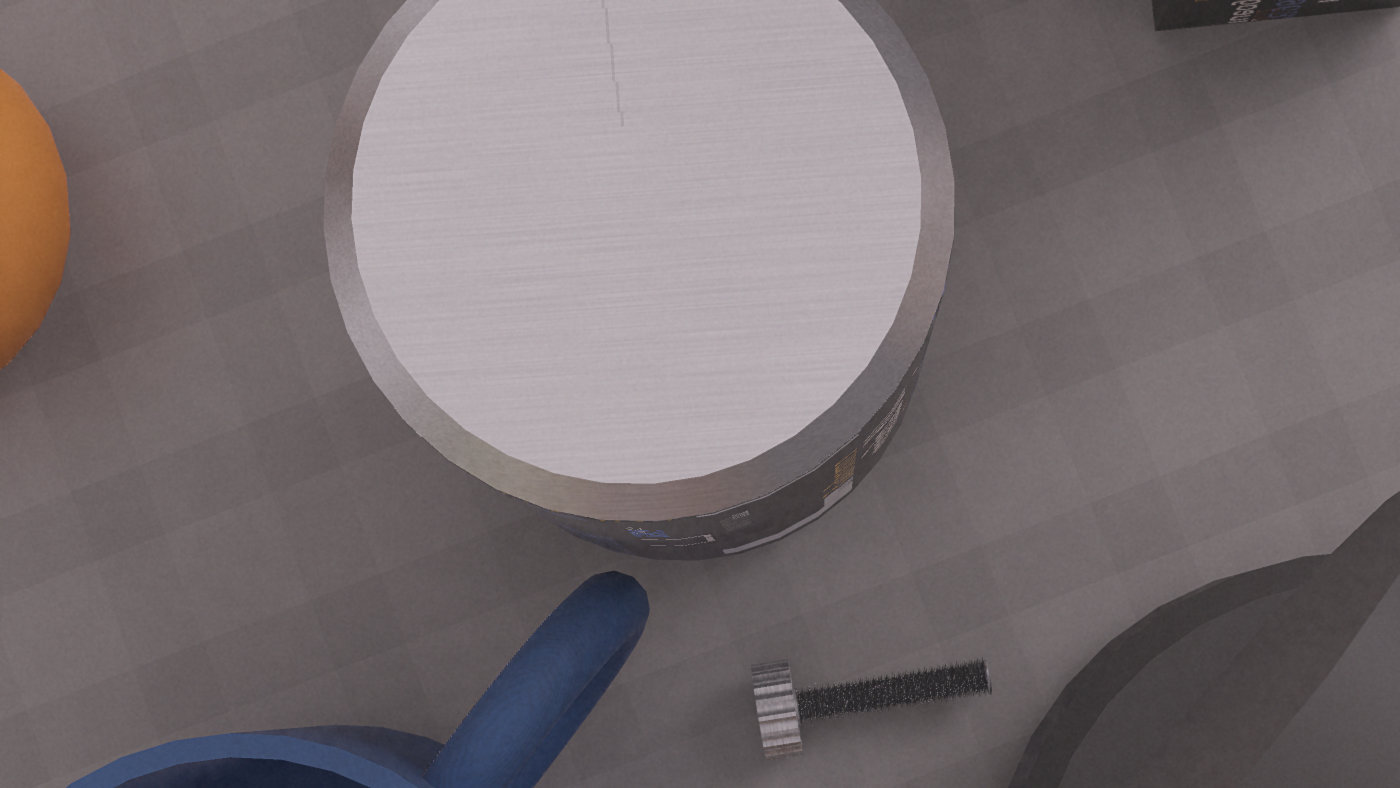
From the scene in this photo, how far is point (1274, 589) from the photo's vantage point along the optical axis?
0.388m

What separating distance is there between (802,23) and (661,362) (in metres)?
0.043

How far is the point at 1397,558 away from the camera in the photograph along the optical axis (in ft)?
0.943

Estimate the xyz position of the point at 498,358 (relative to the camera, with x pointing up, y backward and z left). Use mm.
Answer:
(4, -320, 23)

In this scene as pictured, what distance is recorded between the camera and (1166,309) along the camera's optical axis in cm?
42.7

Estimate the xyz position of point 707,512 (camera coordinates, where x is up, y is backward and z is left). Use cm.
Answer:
(-1.4, -32.1, -0.1)

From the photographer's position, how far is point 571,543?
42.8 centimetres

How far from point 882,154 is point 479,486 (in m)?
0.129

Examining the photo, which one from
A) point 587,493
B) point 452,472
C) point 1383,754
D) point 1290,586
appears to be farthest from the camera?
point 452,472

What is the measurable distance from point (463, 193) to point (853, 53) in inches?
1.89

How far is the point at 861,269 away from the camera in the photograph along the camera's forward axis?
1.047 feet

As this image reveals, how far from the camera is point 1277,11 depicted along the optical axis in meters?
0.425

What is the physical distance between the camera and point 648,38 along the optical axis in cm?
32.3

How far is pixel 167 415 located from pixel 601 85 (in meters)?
0.137

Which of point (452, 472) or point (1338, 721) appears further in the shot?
point (452, 472)

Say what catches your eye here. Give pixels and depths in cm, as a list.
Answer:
- can (645,253): 32.0 cm

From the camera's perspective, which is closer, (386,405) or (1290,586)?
(1290,586)

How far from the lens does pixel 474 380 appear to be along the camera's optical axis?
12.59 inches
